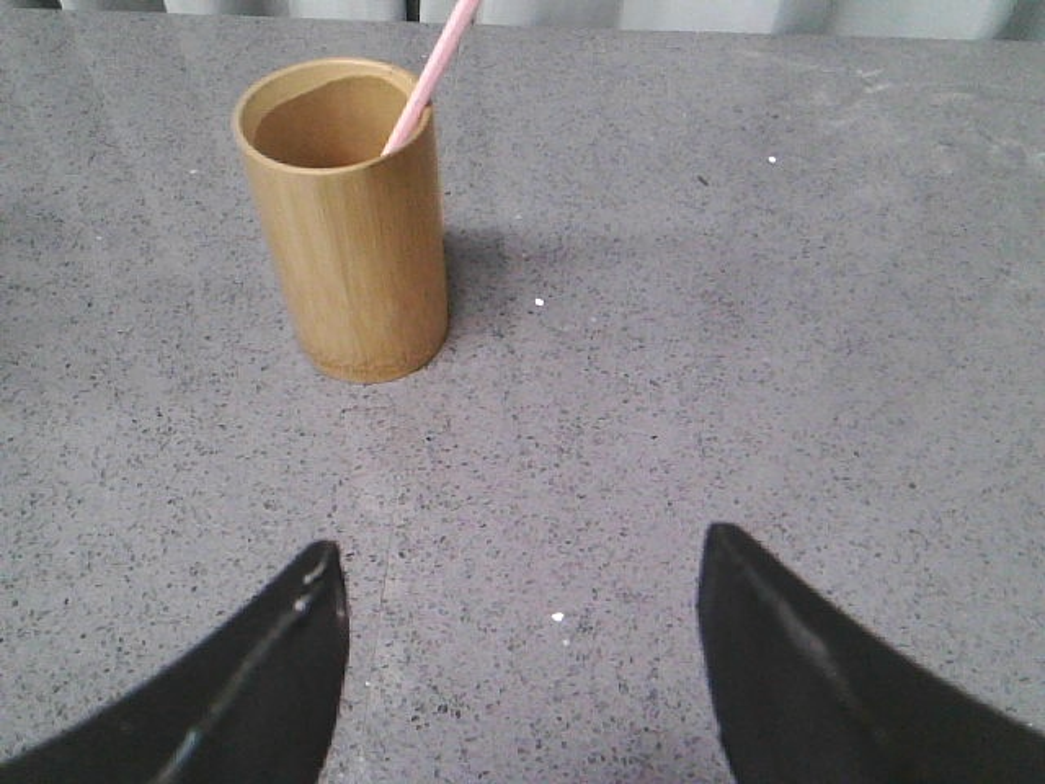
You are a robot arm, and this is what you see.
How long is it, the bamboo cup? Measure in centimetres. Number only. 14.7
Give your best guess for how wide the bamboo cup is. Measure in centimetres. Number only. 7.5
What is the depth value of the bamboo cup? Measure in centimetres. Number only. 31.6
